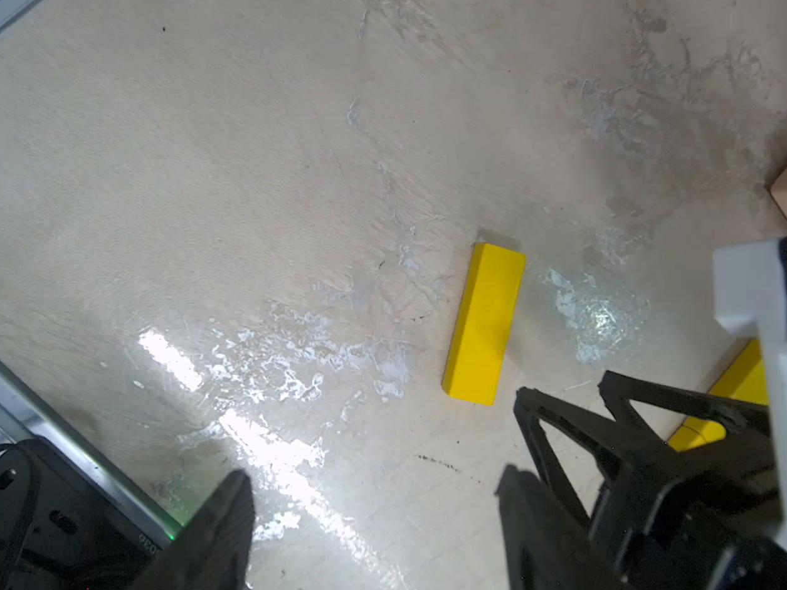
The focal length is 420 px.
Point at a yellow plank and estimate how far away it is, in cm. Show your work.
Position in the image: (495, 273)
Edges: (457, 317), (510, 330)
Apparent size = sqrt((510 - 457)**2 + (330 - 317)**2) = 55 px
True size ~ 3.4 cm
Distance from the camera = focal length * true size / apparent size = 420 * 3.4 / 55 = 26.0 cm
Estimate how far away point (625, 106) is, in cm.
29.1
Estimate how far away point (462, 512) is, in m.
0.270
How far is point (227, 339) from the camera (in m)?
0.238
